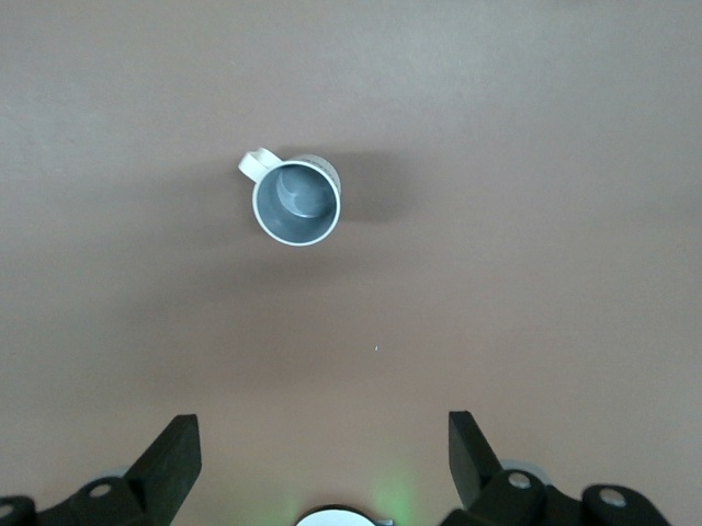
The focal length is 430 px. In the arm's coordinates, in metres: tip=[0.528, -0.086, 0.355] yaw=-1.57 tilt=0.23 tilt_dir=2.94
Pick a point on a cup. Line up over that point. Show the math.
Cup: pixel (298, 189)
Spot straight below the gripper: (354, 215)
Gap right in the image: about -0.063 m
Gap up in the image: about 0.032 m
Image right, in the arm's axes = (cos(yaw), sin(yaw)) = (cos(-1.57), sin(-1.57)) = (0.001, -1.000)
Image up, in the arm's axes = (-sin(yaw), cos(yaw)) = (1.000, 0.001)
Move = gap right * image right + gap up * image up = -0.063 * (0.001, -1.000) + 0.032 * (1.000, 0.001) = (0.032, 0.063) m
Goal = tip + move = (0.528, -0.086) + (0.032, 0.063) = (0.560, -0.023) m
Distance to move = sqrt(0.032^2 + 0.063^2) = 0.071 m
Lined up before the move (within 0.02 m)? 0.071 >= 0.02, so no
